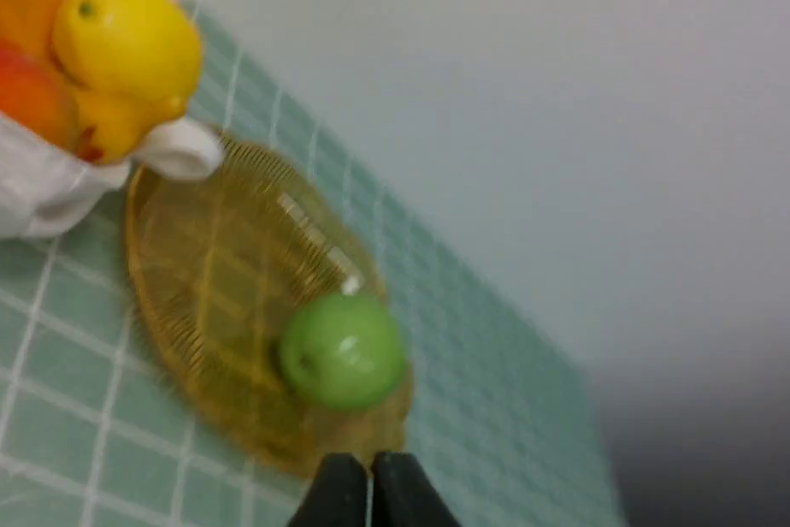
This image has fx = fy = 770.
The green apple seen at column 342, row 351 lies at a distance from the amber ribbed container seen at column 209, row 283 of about 8.0cm.
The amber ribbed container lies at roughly 40.7cm from the camera.
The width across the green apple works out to 6.7cm.
